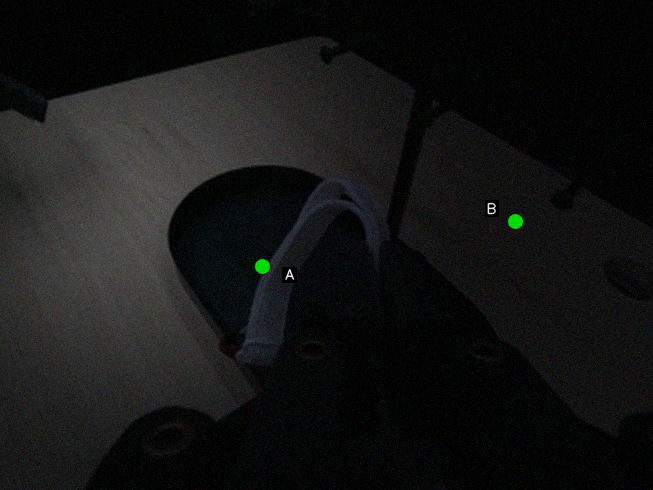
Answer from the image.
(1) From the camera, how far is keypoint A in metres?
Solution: 0.364
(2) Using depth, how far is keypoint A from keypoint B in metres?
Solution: 0.248
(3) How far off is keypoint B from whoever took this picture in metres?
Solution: 0.430
